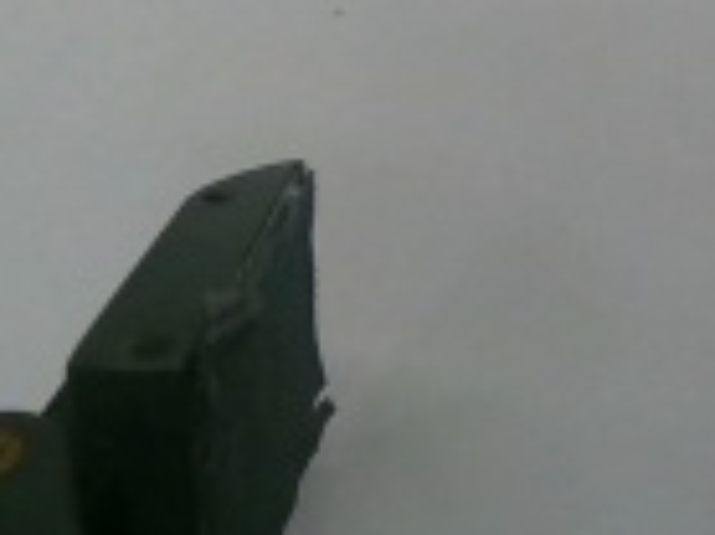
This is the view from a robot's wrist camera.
**Question:** What depth does the camera see point (594, 336) at? Roughly is fine.
**Answer:** 12 centimeters

**Question:** What depth does the camera see point (84, 239) at? Roughly is fine.
**Answer:** 14 centimeters

**Question:** What depth does the camera see point (192, 275) at? Roughly is fine.
**Answer:** 8 centimeters

**Question:** What depth does the camera see point (588, 38) at? Roughly is fine.
**Answer:** 14 centimeters

**Question:** What depth does the camera see point (2, 342) at? Roughly is fine.
**Answer:** 14 centimeters

**Question:** What depth does the camera see point (599, 300) at? Roughly is fine.
**Answer:** 12 centimeters

**Question:** What's the length of the vector from point (424, 223) to point (599, 300)? Roughly is fine.
**Answer:** 2 centimeters

